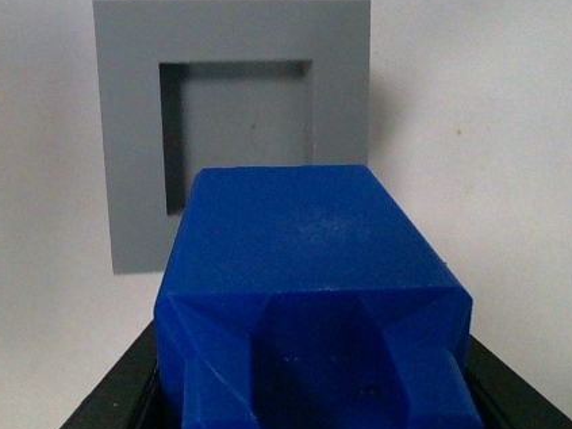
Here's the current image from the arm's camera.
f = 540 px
pixel (119, 393) or pixel (368, 8) nearer camera	pixel (119, 393)
depth of pixel (523, 295)	31.7 cm
range to pixel (177, 108)	18.7 cm
estimated depth of pixel (515, 123)	29.6 cm
camera depth of pixel (348, 272)	7.9 cm
pixel (507, 399) z distance from camera	7.7 cm
dist pixel (507, 399) to pixel (348, 272)	2.8 cm
